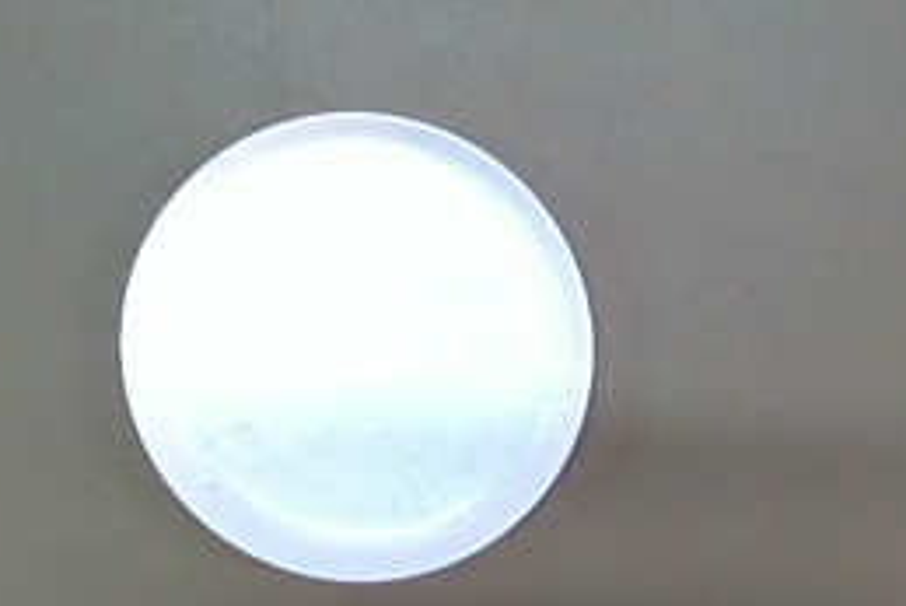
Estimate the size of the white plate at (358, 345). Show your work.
Actual size: about 18.7 cm
Opposite edges: (120, 348), (592, 348)
Apparent size = 592 - 120 = 472 px
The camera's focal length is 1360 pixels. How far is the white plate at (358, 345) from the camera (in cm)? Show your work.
Depth = focal length * actual size / apparent size = 1360 * 18.7 / 472 = 53.9 cm
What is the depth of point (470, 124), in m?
0.534
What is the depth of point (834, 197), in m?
0.539
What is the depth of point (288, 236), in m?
0.535
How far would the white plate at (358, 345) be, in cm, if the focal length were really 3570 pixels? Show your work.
Depth = focal length * actual size / apparent size = 3570 * 18.7 / 472 = 141.4 cm
